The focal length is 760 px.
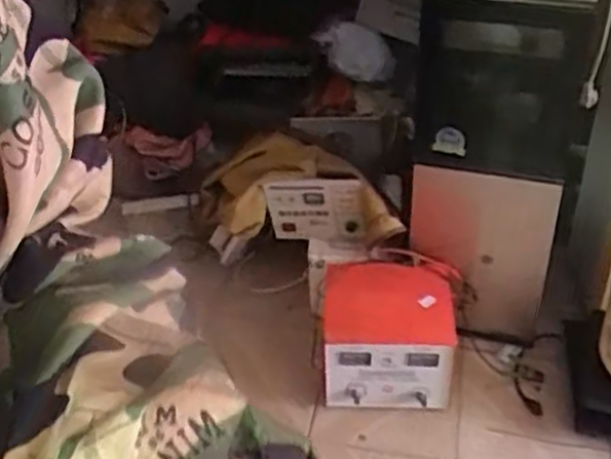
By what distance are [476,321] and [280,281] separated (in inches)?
16.60

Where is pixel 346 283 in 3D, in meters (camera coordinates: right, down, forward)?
(0.081, 0.106, 1.500)

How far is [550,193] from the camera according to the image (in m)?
1.276

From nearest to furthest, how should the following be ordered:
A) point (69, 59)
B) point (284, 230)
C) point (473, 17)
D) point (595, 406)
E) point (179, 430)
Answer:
point (179, 430) < point (69, 59) < point (473, 17) < point (595, 406) < point (284, 230)

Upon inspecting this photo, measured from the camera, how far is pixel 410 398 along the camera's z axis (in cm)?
148.1

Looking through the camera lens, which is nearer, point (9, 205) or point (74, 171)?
point (9, 205)

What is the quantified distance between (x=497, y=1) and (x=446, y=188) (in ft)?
1.291

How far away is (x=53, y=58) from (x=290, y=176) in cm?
116.3

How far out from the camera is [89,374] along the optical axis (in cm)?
32.0

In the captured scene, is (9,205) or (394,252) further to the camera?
(394,252)

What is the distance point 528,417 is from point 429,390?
19.3 centimetres

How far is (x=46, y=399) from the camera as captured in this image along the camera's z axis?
0.322m

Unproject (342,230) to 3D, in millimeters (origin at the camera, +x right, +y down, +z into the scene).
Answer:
(75, 1, 1530)

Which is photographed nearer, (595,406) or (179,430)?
(179,430)

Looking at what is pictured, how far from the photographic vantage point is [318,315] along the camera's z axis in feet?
5.324

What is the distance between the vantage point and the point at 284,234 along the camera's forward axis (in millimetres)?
1598

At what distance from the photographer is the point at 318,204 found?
1520 mm

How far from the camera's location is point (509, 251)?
4.597 ft

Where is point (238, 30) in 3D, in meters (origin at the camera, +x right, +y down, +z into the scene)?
(-0.148, -0.441, 1.654)

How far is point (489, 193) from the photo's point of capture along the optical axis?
52.46 inches

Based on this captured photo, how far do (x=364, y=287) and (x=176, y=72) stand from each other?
662mm

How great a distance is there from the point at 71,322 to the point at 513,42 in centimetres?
95.6

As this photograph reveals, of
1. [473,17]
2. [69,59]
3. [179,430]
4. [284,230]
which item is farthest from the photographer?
[284,230]
